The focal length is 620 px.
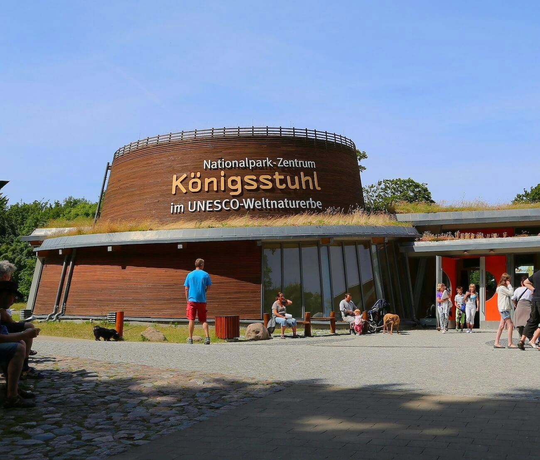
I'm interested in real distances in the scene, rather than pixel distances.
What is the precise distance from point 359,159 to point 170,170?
23.7 m

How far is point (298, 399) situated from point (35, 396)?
2728 mm

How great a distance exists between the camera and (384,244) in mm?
23672

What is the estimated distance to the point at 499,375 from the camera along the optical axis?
8203 millimetres

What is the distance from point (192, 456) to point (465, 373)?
16.3 ft

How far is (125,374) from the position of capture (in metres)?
7.90

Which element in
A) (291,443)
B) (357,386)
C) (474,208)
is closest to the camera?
(291,443)

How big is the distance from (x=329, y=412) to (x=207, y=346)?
656cm

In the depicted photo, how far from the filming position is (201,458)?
448 cm

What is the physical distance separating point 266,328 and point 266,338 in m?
0.96

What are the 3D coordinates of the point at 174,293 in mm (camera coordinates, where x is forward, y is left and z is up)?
(21062, 3264, -2167)

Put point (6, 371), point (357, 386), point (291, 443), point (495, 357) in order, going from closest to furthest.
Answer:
point (291, 443) → point (6, 371) → point (357, 386) → point (495, 357)

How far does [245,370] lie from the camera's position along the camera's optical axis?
28.5 feet

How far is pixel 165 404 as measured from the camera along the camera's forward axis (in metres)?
6.36

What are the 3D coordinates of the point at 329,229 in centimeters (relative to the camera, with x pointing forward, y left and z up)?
(2147, -206, 3)

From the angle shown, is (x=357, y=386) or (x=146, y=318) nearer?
(x=357, y=386)

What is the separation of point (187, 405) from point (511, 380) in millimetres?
4120

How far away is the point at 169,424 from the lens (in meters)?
5.56

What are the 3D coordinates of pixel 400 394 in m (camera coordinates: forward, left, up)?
(6.69, -1.41, -1.79)

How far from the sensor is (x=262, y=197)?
2352 centimetres

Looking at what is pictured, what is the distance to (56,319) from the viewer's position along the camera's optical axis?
22.8 meters

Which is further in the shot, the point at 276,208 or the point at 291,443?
the point at 276,208

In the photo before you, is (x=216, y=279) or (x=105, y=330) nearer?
(x=105, y=330)
